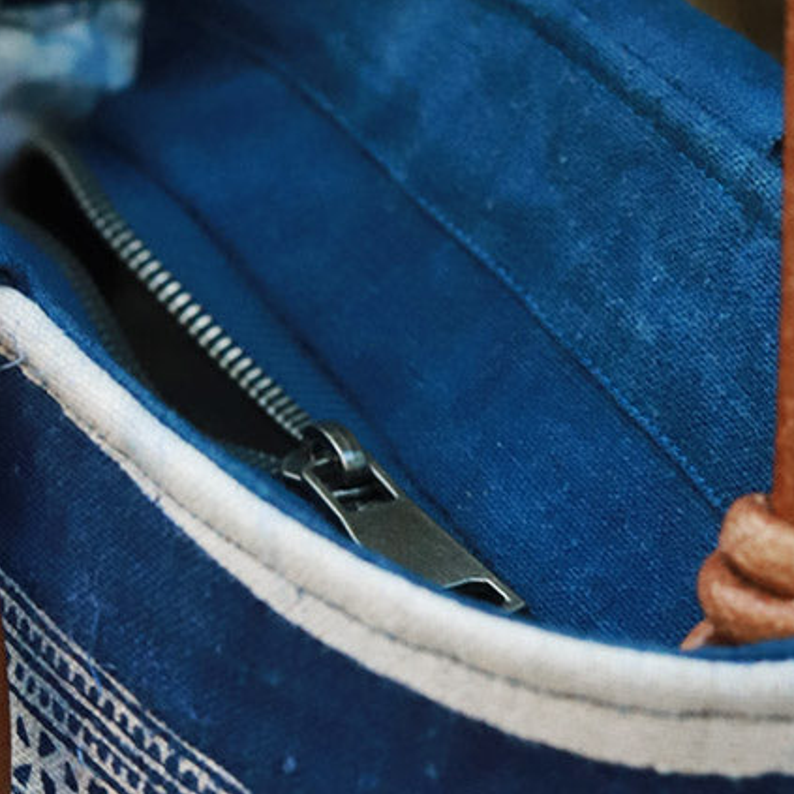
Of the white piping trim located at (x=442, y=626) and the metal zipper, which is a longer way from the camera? The metal zipper is further.
